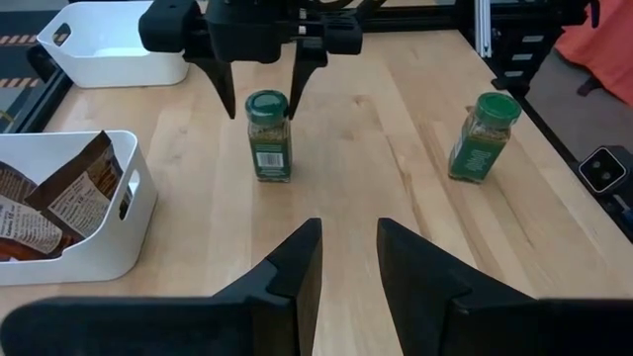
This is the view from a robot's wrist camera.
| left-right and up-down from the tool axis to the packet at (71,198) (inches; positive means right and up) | (-8.3, -1.8) |
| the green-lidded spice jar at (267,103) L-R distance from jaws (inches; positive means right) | -2.5 |
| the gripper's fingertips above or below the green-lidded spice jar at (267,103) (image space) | below |
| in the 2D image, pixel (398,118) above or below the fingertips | above |
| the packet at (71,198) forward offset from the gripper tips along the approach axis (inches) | 5.5 |
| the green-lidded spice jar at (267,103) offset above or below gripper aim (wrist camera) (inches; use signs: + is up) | 0.7 |
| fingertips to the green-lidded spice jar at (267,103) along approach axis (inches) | 9.5 |
